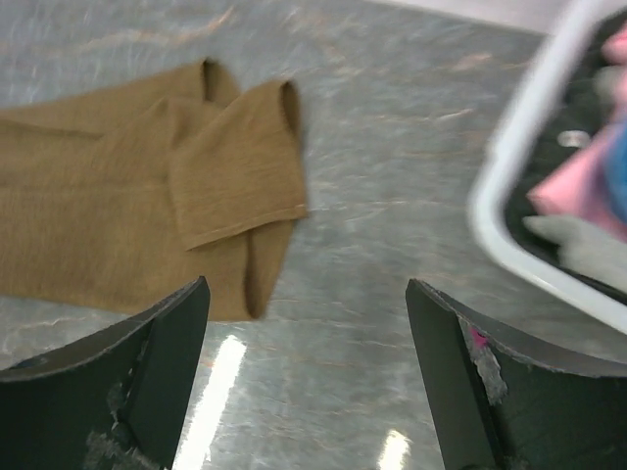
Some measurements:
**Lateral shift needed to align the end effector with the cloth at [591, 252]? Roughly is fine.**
right 16 cm

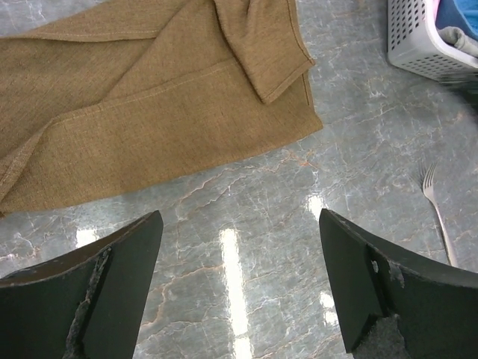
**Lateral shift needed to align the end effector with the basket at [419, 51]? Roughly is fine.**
right 26 cm

